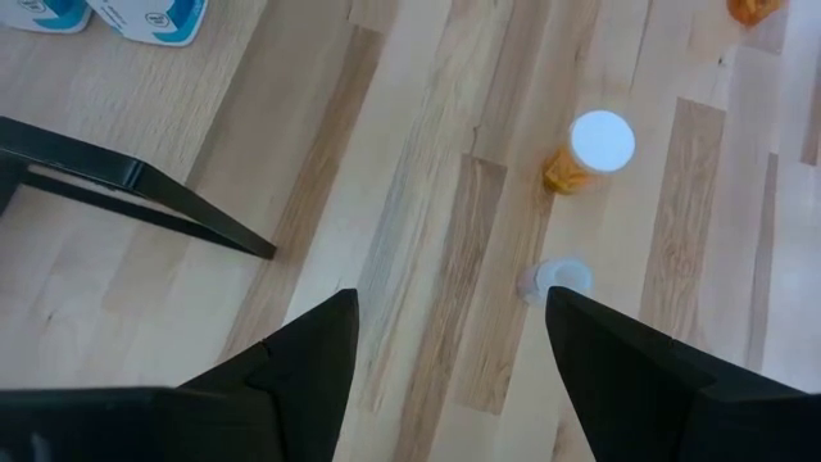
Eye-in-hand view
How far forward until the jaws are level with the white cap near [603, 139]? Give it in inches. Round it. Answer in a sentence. Only counting the approach direction, the white cap near [603, 139] is forward of the fingertip plane by 8 inches.
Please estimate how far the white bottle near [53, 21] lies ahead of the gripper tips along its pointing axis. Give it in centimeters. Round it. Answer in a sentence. The axial distance from the jaws to the white bottle near [53, 21] is 10 centimeters.
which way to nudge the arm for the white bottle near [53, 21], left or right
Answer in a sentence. With the gripper as reference, the white bottle near [53, 21] sits to the left.
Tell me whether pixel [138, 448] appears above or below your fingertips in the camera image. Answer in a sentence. Pixel [138, 448] appears below the fingertips in the camera image.
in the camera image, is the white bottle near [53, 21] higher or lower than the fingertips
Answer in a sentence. In the camera image, the white bottle near [53, 21] appears higher than the fingertips.
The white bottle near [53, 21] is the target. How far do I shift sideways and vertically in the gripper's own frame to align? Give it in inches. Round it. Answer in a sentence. The sideways and vertical offset from the gripper's axis to the white bottle near [53, 21] is 6 inches to the left and 3 inches up.
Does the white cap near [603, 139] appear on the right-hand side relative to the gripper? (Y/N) Y.
